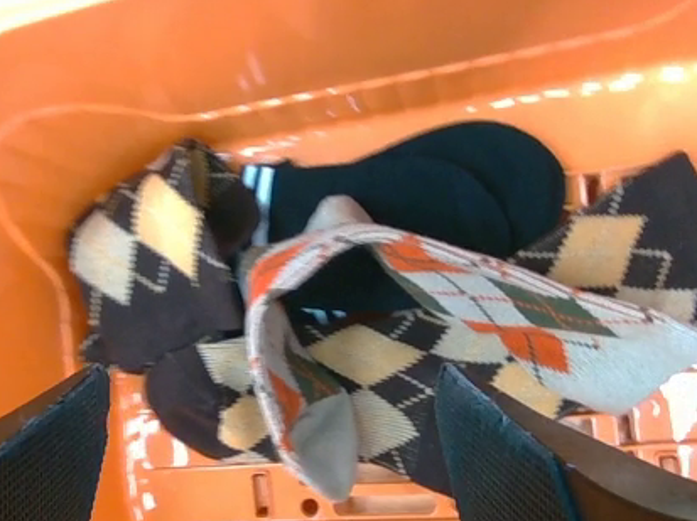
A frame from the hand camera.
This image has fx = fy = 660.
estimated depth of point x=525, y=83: 316 millimeters.
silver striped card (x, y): Not visible.
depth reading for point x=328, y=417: 301 millimeters.
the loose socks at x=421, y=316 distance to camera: 319 millimeters.
